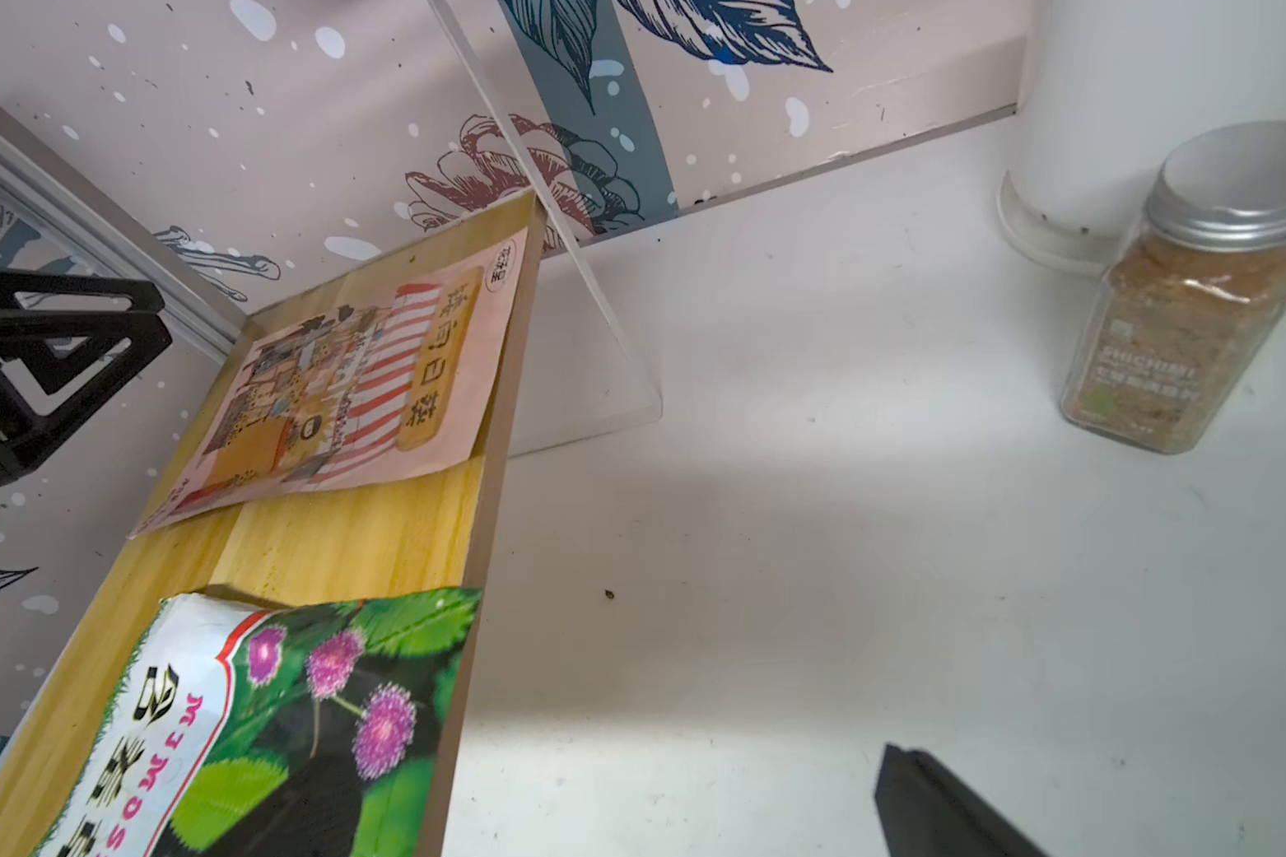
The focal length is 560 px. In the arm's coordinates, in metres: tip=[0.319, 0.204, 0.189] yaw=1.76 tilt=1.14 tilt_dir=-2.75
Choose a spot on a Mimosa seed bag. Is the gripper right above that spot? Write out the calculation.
Mimosa seed bag: pixel (231, 745)
Going straight down, the gripper lands at: (787, 851)
Error right in the picture ≈ -0.122 m
Error up in the picture ≈ 0.015 m
Picture right, in the arm's axes = (cos(yaw), sin(yaw)) = (cos(1.76), sin(1.76)) = (-0.188, 0.982)
Picture up, in the arm's axes = (-sin(yaw), cos(yaw)) = (-0.982, -0.188)
Move = error right × picture right + error up × picture up = -0.122 × (-0.188, 0.982) + 0.015 × (-0.982, -0.188) = (0.008, -0.123) m
New position = tip + move = (0.319, 0.204) + (0.008, -0.123) = (0.327, 0.081) m
Distance to move = √(0.008² + (-0.123)²) = 0.123 m
Lined up (within 0.02 m)? 0.123 ≥ 0.02, so no
